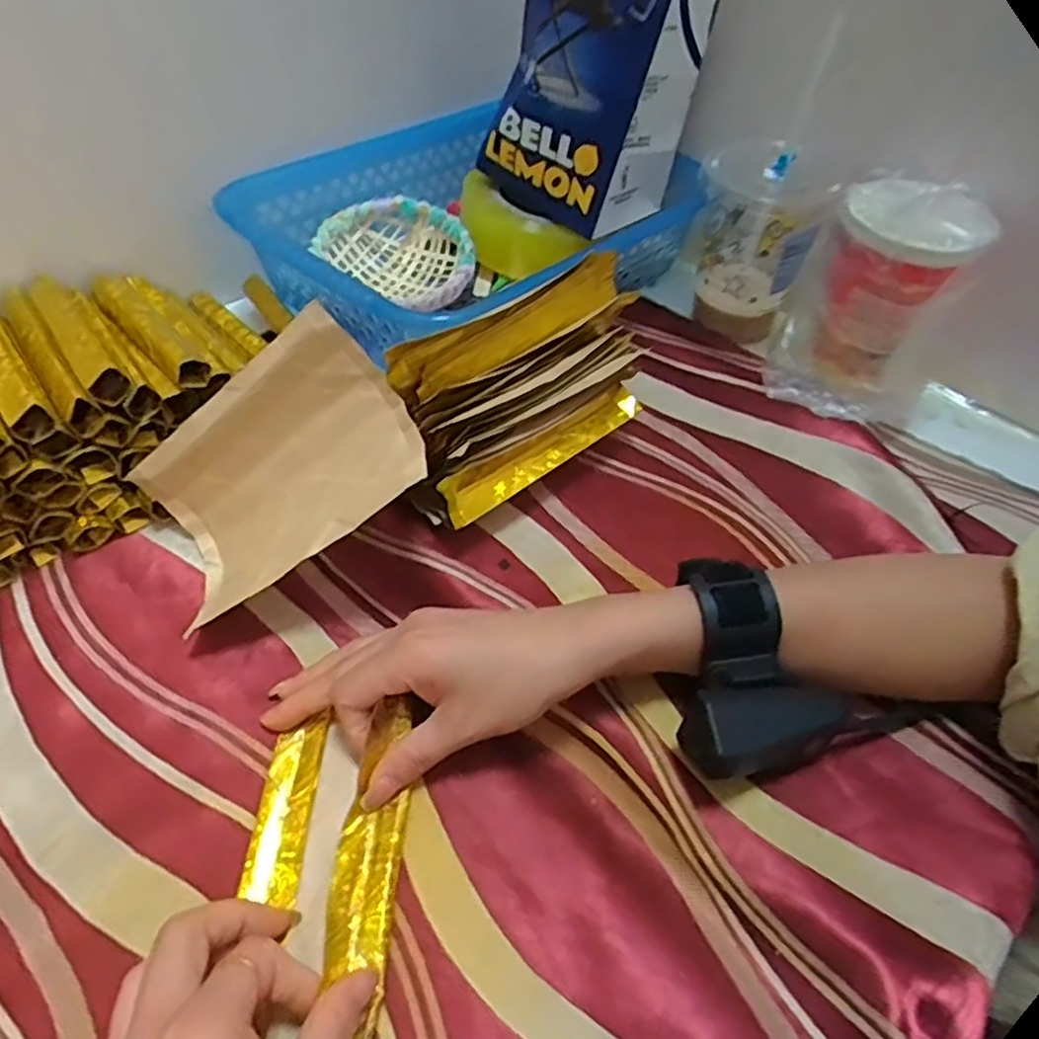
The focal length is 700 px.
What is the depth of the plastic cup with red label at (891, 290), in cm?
46.3
